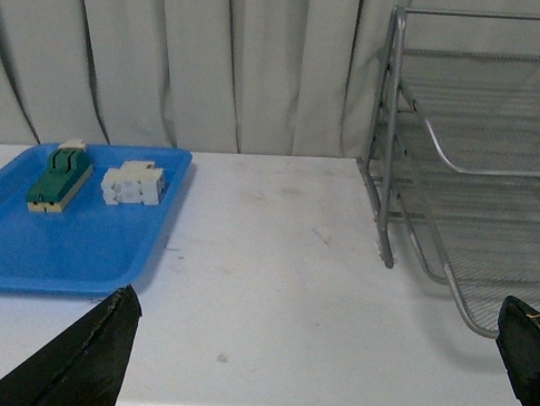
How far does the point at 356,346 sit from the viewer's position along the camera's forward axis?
1.373ft

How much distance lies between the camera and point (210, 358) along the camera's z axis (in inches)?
15.86

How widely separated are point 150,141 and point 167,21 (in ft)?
0.653

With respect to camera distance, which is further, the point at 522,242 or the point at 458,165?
the point at 522,242

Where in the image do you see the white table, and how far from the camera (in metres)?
(272, 249), 0.541 metres

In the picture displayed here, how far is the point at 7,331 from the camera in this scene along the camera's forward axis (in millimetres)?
423

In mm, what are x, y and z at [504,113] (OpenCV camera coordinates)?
(363, -138, 680)

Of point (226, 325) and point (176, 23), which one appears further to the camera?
point (176, 23)

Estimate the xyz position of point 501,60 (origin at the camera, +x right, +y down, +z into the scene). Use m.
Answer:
(0.336, -0.206, 0.637)

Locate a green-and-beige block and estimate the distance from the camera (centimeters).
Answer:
(57, 175), 62.1 centimeters

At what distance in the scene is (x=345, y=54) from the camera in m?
0.636

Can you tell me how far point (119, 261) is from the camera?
51.2 centimetres

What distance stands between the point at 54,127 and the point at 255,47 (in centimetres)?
36.4

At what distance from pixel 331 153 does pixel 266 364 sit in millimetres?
421

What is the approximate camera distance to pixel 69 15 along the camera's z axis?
2.059ft

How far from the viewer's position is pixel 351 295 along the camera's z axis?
47.8 centimetres

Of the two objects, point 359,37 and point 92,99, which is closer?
point 359,37

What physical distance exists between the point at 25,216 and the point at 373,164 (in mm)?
522

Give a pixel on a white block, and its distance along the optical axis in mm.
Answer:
(133,182), 598 mm

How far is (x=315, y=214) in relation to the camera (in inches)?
23.91
